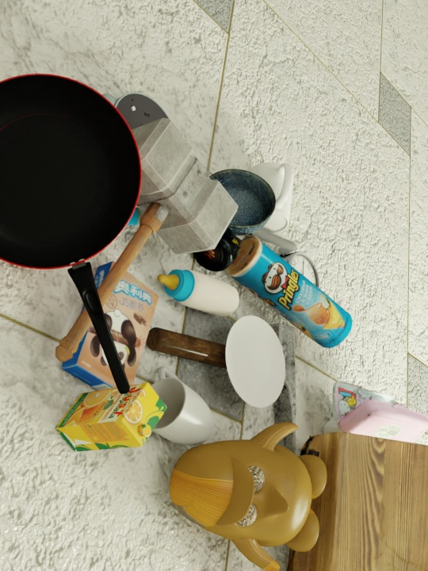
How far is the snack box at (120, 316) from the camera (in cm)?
90.6
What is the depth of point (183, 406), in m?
0.917
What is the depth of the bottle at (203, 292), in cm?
102.2
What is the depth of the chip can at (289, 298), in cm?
114.7
